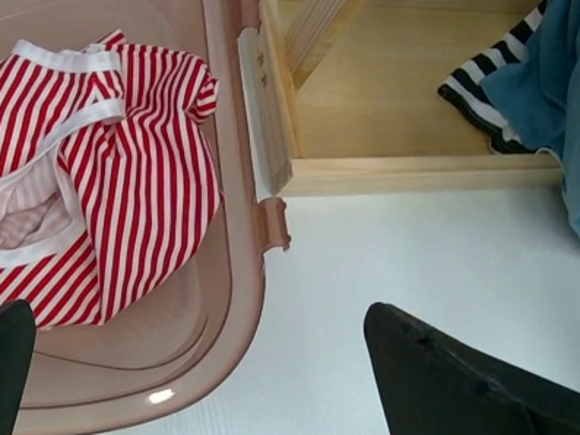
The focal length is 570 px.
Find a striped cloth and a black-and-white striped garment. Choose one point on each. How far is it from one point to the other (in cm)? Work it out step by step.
Striped cloth: pixel (67, 167), depth ≈ 39.8 cm
Black-and-white striped garment: pixel (463, 92), depth ≈ 60.5 cm
Difference across the image ≈ 38.5 cm
Depth difference = 60.5 - 39.8 = 20.7 cm
Distance = sqrt(difference across the image^2 + depth difference^2) = sqrt(38.5^2 + 20.7^2) = 43.7 cm
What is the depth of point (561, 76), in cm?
56.7
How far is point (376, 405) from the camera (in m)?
0.486
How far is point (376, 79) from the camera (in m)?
0.593
